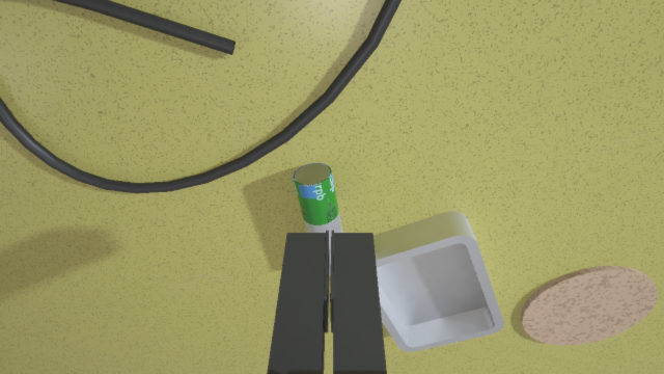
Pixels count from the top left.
Depth estimate for the coaster seen at <588, 305>, please. Use cm. A rough figure will do. Leave out the unit.
=> 27
camera distance: the spot at <360, 204> less than the tray seen at <434, 284>?
=> Yes
For the spot at <145, 236> and the battery seen at <317, 199>, how much farther from the camera is the first? Use cm. A rough figure will do. Leave out the unit.
=> 5
Tell me the distance from the camera to the spot at <243, 183>. Use cm. A rough figure will do. Leave out the unit.
=> 22
The spot at <332, 193> — depth? Use cm. A rough figure will do. Leave out the unit.
=> 20
For this image, determine the depth of the spot at <153, 51>. Use cm. A rough figure will do. Leave out the unit.
=> 17
The spot at <6, 250> is how far from the camera? Use cm. A rough figure will do. Leave out the unit.
=> 25
